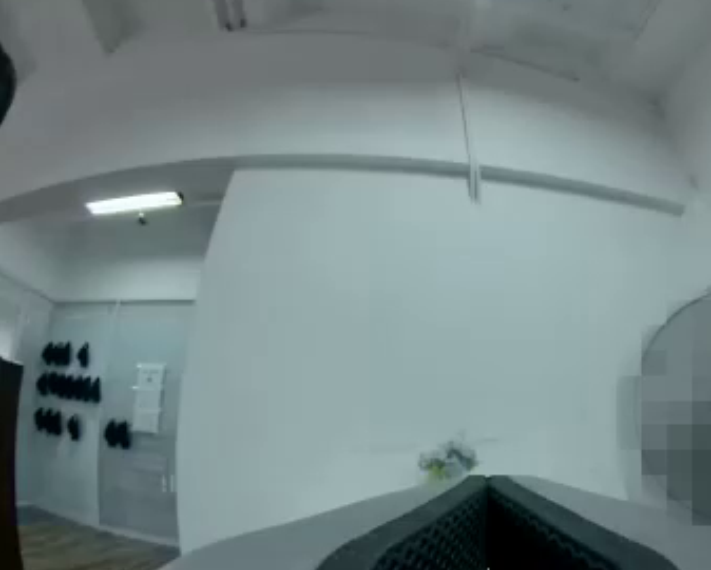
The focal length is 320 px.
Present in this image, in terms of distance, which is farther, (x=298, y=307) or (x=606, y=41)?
(x=606, y=41)

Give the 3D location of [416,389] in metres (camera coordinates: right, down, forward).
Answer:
(0.183, 0.334, 0.981)

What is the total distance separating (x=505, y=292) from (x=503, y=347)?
8.57 inches

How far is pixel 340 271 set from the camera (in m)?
1.202

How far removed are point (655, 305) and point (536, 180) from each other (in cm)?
80.2

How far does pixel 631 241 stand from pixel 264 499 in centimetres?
182.3

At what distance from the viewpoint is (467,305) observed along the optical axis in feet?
3.555

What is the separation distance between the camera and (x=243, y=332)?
114.6cm

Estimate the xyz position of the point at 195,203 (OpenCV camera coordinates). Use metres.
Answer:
(-1.529, -0.759, 3.116)

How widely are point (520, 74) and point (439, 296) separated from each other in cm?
155.4

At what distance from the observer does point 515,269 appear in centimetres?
112.4

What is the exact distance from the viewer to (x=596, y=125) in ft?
4.573

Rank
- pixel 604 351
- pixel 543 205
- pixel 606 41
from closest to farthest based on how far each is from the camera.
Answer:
pixel 604 351 < pixel 543 205 < pixel 606 41

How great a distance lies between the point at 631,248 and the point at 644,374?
0.647 metres

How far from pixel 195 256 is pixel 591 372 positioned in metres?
3.221

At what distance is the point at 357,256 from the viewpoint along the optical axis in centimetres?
122.0

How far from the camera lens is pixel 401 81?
5.222 feet

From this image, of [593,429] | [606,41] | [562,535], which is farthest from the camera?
[606,41]

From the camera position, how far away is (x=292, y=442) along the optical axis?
3.164 ft

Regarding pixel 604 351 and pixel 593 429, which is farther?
pixel 604 351

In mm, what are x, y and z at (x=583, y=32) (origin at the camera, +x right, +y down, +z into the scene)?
(1258, -1700, 1425)

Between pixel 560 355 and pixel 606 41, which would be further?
pixel 606 41

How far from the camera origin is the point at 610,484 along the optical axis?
71.6 cm
